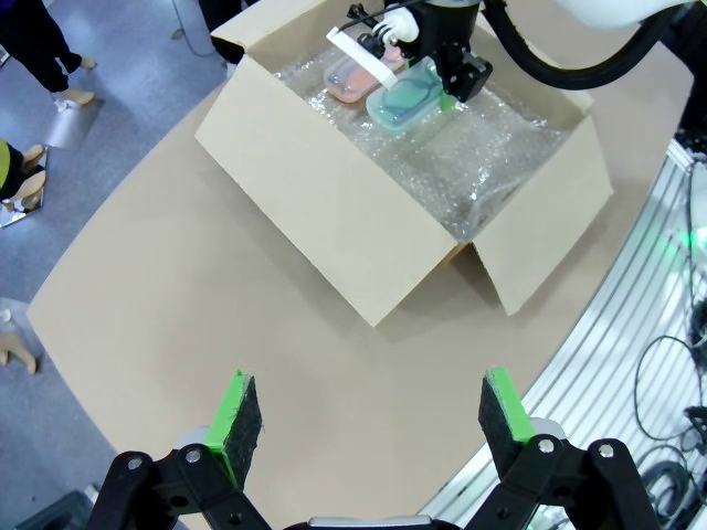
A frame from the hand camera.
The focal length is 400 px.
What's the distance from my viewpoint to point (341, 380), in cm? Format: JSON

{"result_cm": 45.4}

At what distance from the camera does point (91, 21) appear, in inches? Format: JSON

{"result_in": 68.2}

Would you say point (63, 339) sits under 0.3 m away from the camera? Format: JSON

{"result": false}

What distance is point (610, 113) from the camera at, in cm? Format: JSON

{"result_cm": 52.4}

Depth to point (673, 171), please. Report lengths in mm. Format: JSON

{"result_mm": 673}

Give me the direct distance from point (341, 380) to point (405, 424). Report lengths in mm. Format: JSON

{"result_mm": 92}

